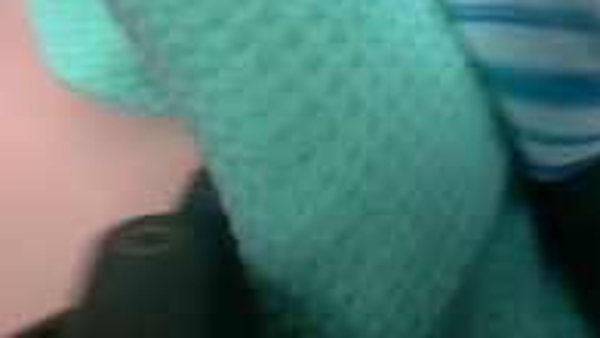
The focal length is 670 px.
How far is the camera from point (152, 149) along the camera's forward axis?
12.0 centimetres

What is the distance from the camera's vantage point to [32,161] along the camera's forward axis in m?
0.123

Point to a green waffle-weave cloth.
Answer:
[343, 81]

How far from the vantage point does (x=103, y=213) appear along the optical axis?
124mm

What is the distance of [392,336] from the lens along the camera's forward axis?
3.06 inches

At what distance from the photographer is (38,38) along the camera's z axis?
11.0 centimetres

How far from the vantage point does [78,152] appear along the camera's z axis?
0.121m

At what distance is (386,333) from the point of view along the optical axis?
0.255 feet

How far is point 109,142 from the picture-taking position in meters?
0.120
